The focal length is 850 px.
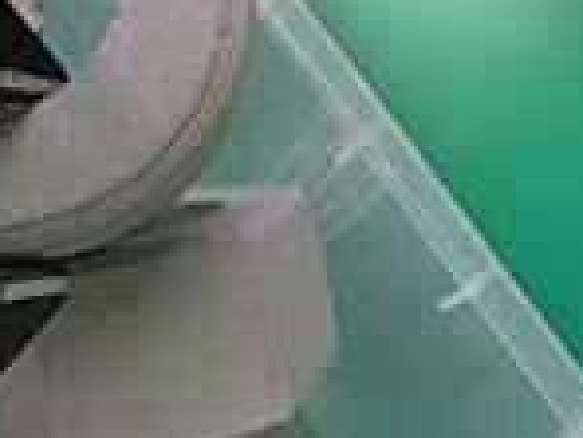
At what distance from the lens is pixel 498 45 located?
446 mm

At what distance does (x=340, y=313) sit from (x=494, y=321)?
62 millimetres

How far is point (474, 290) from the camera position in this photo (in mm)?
219

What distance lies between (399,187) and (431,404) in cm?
7.3

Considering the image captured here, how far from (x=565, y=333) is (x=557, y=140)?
105mm

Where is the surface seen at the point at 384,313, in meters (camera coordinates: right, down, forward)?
(0.028, 0.028, 0.252)

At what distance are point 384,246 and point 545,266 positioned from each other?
0.663ft

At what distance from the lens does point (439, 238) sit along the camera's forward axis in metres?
0.221

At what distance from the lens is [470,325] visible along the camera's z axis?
8.87 inches

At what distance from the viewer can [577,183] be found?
435 mm

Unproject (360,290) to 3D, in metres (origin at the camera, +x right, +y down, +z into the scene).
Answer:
(0.021, 0.021, 0.255)

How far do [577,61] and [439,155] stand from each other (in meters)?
0.115

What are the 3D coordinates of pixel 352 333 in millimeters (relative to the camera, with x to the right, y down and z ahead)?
(20, 36, 268)

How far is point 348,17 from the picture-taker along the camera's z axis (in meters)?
0.424

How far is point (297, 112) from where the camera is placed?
0.235m

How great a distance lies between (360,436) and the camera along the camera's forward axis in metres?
0.293

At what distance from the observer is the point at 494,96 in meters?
0.436
